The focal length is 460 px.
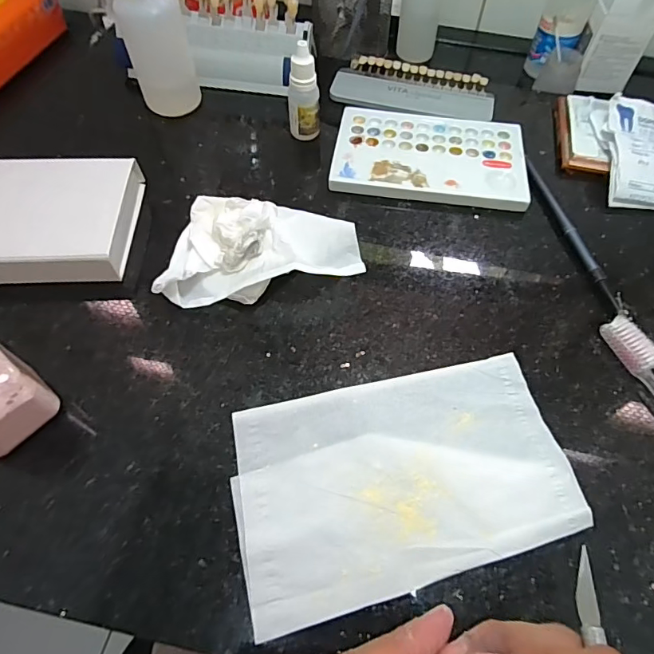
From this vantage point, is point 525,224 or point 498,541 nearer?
point 498,541

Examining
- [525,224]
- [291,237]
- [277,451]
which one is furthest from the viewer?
[525,224]

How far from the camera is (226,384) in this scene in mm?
278

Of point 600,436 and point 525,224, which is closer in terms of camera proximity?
point 600,436

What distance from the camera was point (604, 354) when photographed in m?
0.285

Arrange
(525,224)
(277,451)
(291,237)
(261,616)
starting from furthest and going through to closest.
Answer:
(525,224), (291,237), (277,451), (261,616)

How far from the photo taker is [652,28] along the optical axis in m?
0.389

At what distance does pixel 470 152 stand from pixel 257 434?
0.273 meters

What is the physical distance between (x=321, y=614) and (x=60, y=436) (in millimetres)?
165

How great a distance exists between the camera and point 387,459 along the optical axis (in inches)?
9.93

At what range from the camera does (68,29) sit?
57.8cm

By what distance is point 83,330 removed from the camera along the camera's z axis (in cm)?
29.9

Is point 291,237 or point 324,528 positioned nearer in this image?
point 324,528

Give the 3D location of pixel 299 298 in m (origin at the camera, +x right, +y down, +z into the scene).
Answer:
(-0.017, -0.019, 0.308)

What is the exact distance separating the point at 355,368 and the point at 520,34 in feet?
1.531

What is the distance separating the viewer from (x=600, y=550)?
0.762 ft

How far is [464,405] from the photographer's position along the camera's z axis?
0.268 metres

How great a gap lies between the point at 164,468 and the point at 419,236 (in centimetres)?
22.2

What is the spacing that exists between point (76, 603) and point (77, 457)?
2.67 inches

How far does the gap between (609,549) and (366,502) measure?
0.124 m

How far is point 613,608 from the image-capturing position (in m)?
0.221

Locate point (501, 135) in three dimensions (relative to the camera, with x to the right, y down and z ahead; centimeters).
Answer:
(14.7, -16.1, 37.2)

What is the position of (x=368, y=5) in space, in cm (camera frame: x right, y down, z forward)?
(4.1, -31.4, 43.1)
